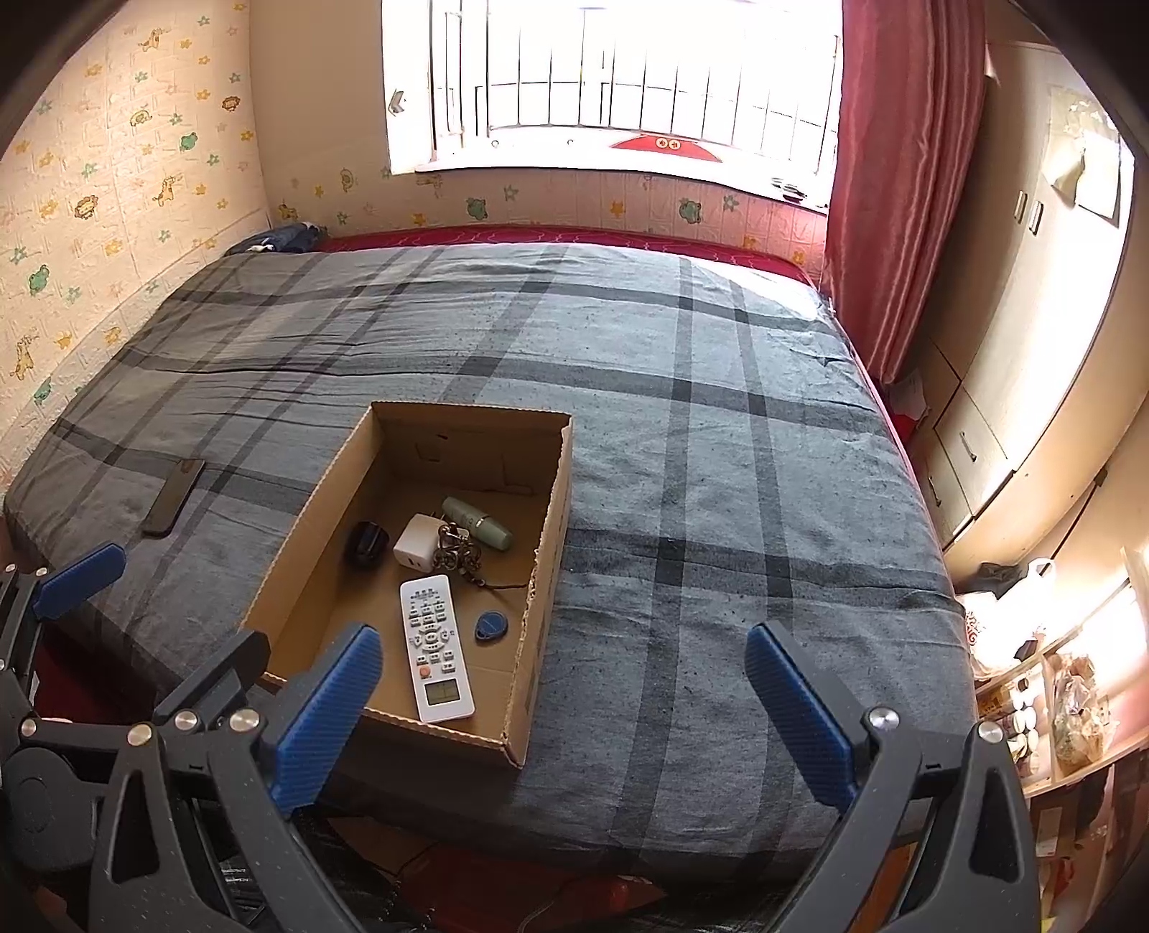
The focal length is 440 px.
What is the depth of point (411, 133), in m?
1.118
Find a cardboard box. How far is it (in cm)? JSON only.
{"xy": [408, 455], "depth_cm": 47.4}
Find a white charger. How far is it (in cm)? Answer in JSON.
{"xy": [416, 545], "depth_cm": 41.1}
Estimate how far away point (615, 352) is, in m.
0.685
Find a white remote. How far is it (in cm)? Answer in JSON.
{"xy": [440, 682], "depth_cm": 33.4}
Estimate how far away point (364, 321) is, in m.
0.781
